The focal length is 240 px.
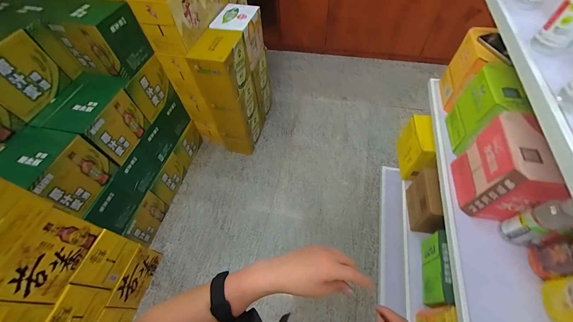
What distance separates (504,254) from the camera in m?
0.709

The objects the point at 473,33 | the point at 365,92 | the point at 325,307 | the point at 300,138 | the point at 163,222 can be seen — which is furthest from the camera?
the point at 365,92

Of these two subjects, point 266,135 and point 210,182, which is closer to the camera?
point 210,182

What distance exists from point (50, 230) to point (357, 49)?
256.2cm

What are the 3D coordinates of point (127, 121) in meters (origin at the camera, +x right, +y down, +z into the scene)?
(-0.767, -0.190, 1.164)

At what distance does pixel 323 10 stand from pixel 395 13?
621mm

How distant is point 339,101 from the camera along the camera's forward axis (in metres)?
2.096

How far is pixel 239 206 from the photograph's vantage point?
1.614 meters

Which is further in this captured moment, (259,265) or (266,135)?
(266,135)

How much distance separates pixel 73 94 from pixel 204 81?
0.574 meters

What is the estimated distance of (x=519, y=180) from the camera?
545 mm

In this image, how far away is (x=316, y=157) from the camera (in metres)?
1.807

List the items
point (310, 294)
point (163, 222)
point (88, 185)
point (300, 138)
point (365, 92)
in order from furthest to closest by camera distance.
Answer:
point (365, 92)
point (300, 138)
point (163, 222)
point (88, 185)
point (310, 294)

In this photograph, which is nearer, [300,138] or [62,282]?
[62,282]

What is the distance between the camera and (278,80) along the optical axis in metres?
2.277

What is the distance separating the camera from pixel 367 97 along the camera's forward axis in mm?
2133

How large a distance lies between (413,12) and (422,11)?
67 millimetres

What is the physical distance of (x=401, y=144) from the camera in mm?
1194

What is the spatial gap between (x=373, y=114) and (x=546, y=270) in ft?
5.265

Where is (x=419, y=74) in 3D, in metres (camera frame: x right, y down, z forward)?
(1.254, -0.813, 2.276)

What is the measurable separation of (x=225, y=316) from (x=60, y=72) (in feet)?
4.346

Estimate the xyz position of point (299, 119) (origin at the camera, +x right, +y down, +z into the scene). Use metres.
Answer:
(0.109, -0.352, 2.026)

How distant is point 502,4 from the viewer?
637 millimetres
